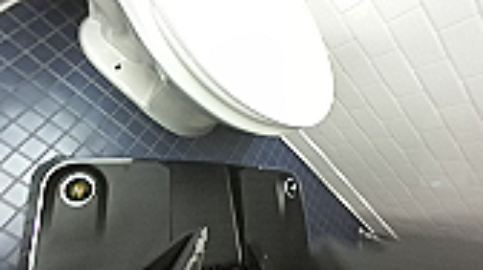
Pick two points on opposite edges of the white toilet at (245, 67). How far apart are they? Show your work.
Actual size ≈ 67.1 cm
Opposite edges: (96, 67), (329, 67)
Size in the image = 329 - 96 = 233 px
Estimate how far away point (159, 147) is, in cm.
85.1
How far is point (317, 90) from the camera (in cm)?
60.4
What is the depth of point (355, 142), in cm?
103.3
